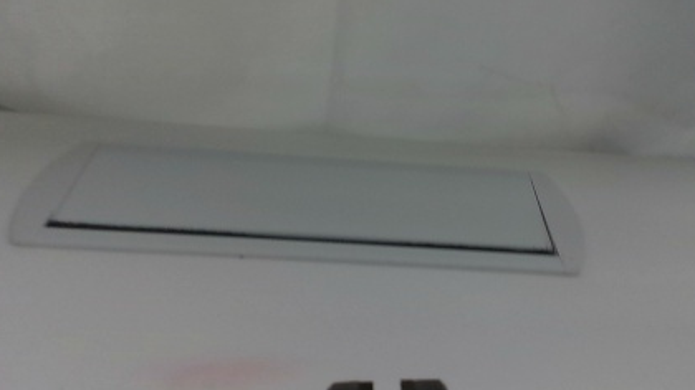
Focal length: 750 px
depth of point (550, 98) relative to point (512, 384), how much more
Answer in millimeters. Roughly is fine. 187 mm
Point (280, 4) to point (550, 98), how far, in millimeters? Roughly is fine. 203 mm
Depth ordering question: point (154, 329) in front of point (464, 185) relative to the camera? Yes
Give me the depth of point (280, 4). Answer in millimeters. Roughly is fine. 490 mm
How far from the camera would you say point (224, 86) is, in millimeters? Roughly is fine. 530 mm
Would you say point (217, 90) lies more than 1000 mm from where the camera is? No
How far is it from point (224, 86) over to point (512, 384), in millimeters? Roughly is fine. 295 mm
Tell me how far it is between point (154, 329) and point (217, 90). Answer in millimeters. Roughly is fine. 212 mm
